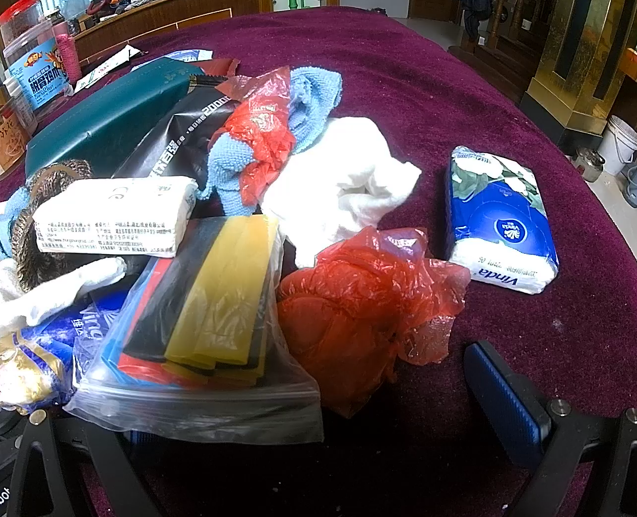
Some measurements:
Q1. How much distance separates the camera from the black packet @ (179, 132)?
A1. 13.4 centimeters.

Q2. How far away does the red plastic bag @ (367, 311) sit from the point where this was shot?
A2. 8.8 centimeters.

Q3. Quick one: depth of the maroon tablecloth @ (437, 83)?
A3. 24.4 centimeters.

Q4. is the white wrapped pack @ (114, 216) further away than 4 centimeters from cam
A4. Yes.

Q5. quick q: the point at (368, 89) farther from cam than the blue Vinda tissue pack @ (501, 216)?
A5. Yes.

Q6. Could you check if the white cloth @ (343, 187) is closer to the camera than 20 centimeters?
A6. Yes.

